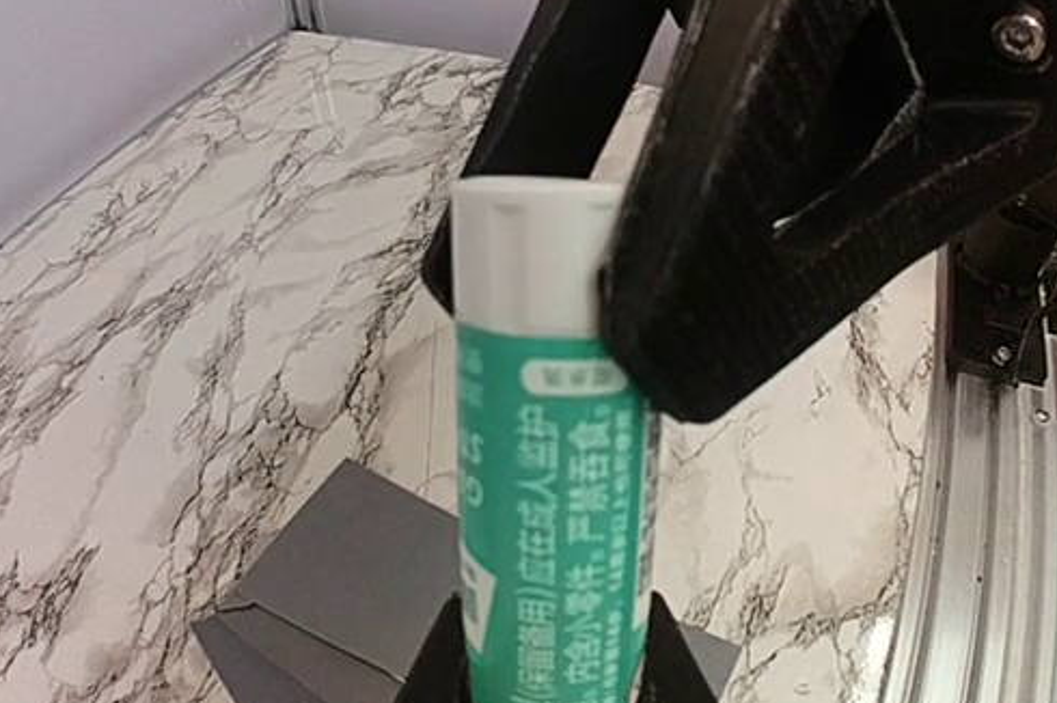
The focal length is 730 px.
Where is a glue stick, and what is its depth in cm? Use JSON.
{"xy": [557, 430], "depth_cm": 5.9}
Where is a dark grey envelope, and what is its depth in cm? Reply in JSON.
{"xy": [311, 643], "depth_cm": 28.5}
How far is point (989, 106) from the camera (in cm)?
7.3
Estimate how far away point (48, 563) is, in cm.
30.7
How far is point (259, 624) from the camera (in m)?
0.291
